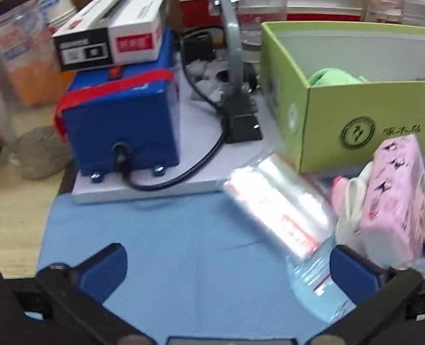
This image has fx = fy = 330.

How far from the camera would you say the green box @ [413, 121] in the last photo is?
0.259 meters
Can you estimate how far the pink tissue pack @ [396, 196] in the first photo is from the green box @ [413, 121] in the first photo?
0.114 meters
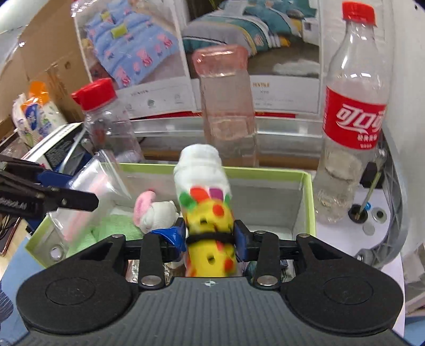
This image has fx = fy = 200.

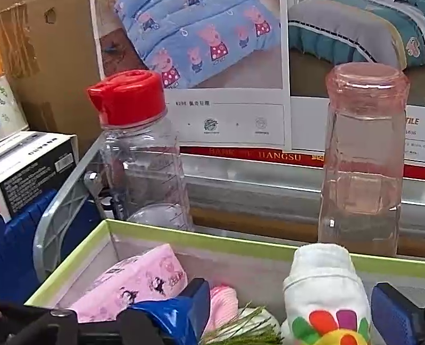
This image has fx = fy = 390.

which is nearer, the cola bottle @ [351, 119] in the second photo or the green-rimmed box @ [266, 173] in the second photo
the cola bottle
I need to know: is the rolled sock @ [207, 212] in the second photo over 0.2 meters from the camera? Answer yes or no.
no
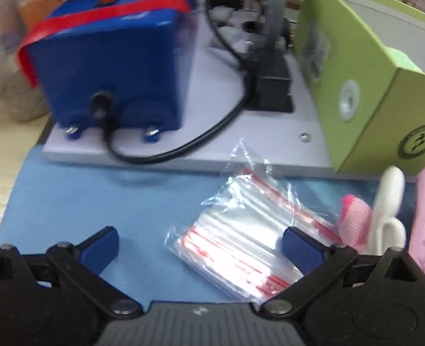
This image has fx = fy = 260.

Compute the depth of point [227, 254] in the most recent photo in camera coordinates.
0.147 meters
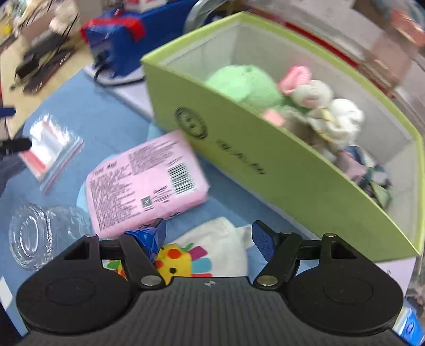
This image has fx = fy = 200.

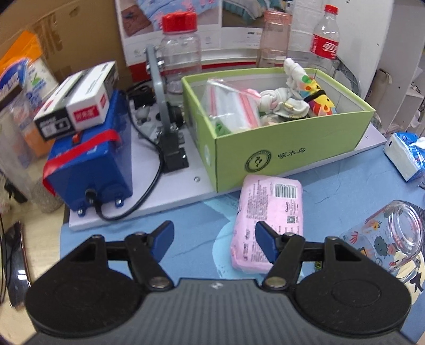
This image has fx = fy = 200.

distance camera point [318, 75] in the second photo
0.227 meters
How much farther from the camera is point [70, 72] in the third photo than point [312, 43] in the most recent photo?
0.135 meters
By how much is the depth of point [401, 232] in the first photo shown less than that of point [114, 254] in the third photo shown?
0.137 meters
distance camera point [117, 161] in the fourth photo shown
0.172 meters
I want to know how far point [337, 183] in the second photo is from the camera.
0.184 meters
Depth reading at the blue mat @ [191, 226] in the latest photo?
0.233 meters
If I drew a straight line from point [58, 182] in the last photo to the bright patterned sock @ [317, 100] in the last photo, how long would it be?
0.374 meters
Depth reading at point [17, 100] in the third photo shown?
0.499 meters
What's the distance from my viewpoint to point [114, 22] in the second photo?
0.225 meters
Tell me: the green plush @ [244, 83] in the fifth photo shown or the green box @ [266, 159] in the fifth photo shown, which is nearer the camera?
the green box
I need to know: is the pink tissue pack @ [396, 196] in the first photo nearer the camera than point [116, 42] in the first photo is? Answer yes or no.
yes
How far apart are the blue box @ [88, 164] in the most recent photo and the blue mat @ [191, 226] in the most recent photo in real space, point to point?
0.140 meters
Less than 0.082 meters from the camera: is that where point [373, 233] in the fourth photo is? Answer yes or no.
no
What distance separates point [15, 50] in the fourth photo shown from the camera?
0.152 meters
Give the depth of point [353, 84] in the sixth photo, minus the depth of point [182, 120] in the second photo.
0.067 meters
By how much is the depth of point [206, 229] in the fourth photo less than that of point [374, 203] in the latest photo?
0.094 meters
